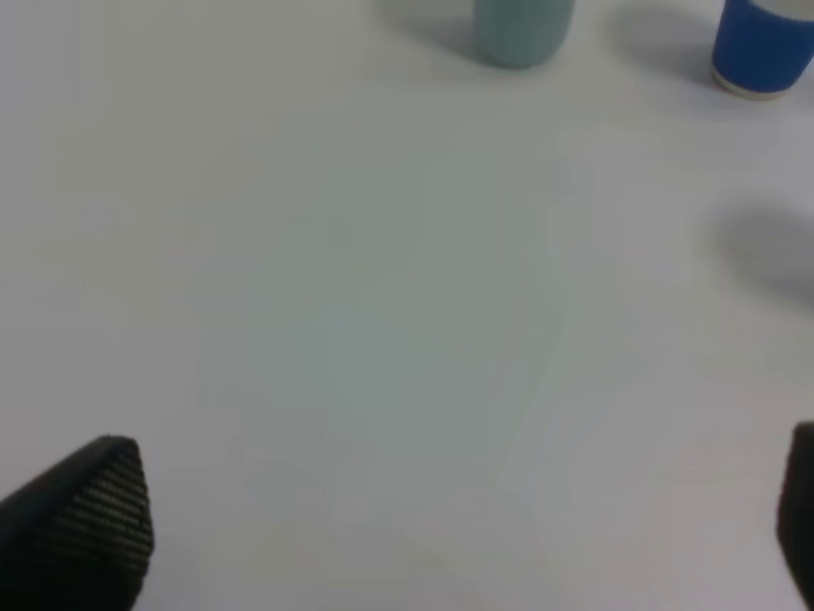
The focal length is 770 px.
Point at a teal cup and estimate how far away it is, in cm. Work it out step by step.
Position in the image: (518, 27)
Opposite edges: (472, 35), (565, 35)
Apparent size = 565 − 472 = 93 px
True size ≈ 5.4 cm
Depth = focal length × true size / apparent size = 770 × 5.4 / 93 = 44.7 cm
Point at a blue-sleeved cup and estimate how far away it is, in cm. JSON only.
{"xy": [765, 49], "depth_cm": 41.2}
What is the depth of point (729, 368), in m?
0.338
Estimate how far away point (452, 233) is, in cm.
38.9
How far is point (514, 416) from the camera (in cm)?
32.2
